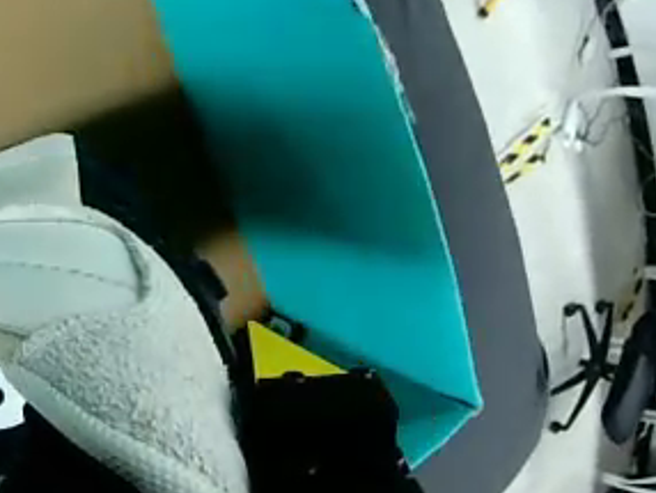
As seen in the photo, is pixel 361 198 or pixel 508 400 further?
pixel 508 400

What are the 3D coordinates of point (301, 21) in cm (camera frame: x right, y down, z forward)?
(-0.7, -7.1, 14.3)

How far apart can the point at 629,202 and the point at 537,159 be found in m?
1.11

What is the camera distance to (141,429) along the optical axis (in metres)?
0.07

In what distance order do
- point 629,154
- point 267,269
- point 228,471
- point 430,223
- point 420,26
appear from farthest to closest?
point 629,154, point 420,26, point 267,269, point 430,223, point 228,471

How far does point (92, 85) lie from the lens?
0.21m

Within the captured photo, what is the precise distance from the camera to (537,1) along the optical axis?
177.1 cm

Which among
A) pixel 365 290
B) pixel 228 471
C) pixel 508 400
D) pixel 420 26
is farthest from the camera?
pixel 508 400

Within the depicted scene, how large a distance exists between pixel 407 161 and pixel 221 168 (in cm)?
13.6

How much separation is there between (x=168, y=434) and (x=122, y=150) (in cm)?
19.3

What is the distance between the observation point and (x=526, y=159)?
68.33 inches

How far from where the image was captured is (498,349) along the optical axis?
0.43m

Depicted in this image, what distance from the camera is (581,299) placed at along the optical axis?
2.11m

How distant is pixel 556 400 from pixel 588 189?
970 millimetres

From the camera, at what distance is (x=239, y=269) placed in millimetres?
269

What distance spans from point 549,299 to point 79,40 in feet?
6.72

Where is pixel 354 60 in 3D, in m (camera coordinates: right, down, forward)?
(0.009, -0.053, 0.134)

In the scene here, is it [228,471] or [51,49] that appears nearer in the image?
[228,471]

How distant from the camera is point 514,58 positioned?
166.3 cm

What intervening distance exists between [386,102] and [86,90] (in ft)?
0.53

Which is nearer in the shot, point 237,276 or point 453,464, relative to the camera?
point 237,276

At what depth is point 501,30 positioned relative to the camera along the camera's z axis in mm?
1611

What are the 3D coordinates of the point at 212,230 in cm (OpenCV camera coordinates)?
(-6.2, -0.8, 25.7)
